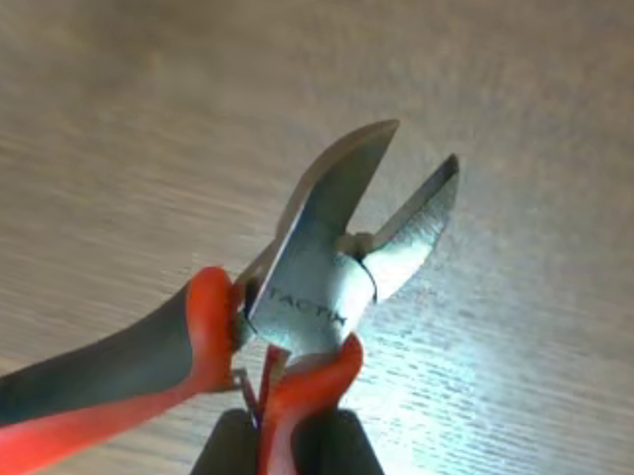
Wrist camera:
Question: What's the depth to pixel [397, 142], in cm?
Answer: About 19.2 cm from the camera.

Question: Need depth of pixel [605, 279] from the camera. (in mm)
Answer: Approximately 214 mm.

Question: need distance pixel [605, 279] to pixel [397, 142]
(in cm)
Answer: I'd say 8.5 cm.

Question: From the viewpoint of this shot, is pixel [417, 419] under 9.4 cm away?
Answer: No.

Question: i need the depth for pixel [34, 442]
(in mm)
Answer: 83 mm.

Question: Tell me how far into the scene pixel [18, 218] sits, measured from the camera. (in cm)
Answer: It's roughly 19.7 cm from the lens.

